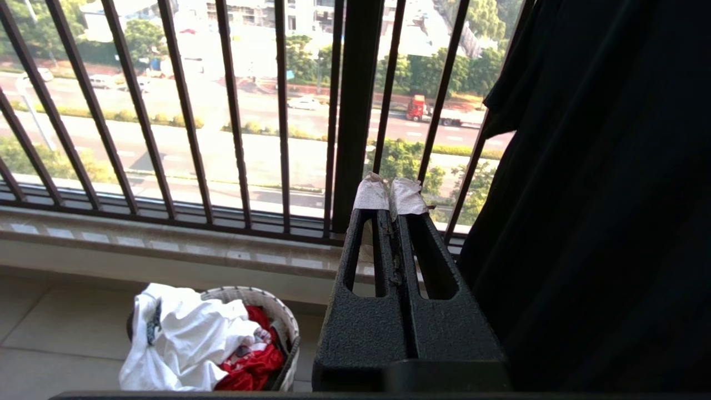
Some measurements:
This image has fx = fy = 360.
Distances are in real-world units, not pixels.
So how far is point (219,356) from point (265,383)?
4.4 in

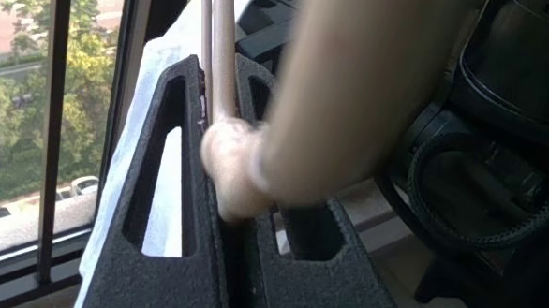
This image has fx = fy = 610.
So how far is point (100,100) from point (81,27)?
5.5 in

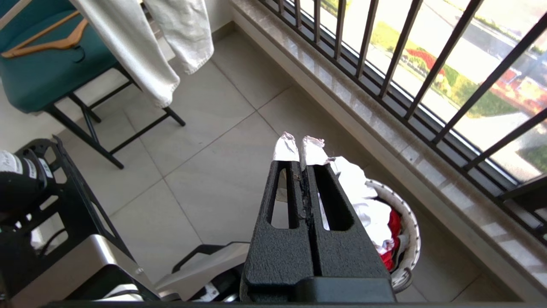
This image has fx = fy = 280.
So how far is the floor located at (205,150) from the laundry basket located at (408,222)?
34.8 in

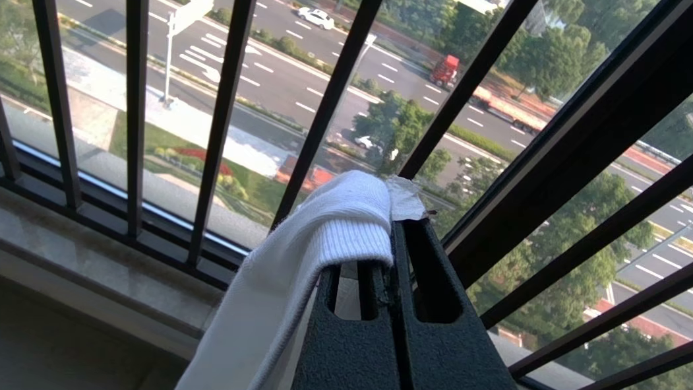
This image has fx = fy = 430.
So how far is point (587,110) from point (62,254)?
29.7 in

